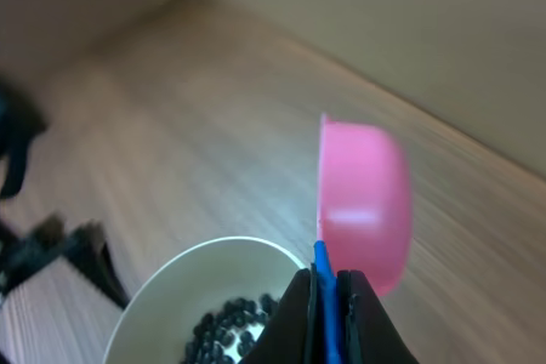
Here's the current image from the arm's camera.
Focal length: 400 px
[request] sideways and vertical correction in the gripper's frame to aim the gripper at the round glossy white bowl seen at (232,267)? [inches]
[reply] 3 inches to the left; 7 inches down
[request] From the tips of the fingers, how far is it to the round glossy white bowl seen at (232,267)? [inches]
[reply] 11 inches
